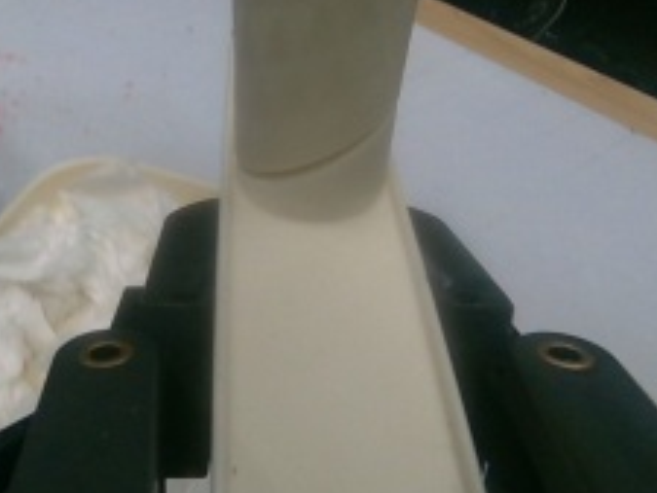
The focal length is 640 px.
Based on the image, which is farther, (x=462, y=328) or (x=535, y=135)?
(x=535, y=135)

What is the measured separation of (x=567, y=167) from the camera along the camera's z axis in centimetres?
36.5

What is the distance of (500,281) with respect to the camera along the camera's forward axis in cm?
28.9

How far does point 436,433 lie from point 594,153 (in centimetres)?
34.6

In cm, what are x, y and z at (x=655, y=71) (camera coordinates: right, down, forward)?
(78.8, -42.9, 165.0)

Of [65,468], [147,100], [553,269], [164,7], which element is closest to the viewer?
[65,468]

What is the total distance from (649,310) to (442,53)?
233 mm

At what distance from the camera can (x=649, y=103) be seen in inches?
18.80

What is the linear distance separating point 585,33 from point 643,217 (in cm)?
163.7

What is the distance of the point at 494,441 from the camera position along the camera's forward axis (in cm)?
7.6

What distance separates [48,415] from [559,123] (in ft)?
1.273

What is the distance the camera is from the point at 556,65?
1.640 feet

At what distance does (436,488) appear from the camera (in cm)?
6.8

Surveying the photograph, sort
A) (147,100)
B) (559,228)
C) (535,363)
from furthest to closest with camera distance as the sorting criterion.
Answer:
1. (147,100)
2. (559,228)
3. (535,363)

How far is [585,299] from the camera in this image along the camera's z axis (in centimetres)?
29.0

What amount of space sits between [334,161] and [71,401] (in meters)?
0.052

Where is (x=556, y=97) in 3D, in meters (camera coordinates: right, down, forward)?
(0.143, -0.095, 0.424)

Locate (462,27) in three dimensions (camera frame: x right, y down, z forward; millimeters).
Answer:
(106, -177, 525)

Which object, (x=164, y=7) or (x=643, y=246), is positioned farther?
(x=164, y=7)

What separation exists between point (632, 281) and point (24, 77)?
33.7 cm

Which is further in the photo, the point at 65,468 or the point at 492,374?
the point at 492,374

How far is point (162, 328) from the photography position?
7.8 centimetres

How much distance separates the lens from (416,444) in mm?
71
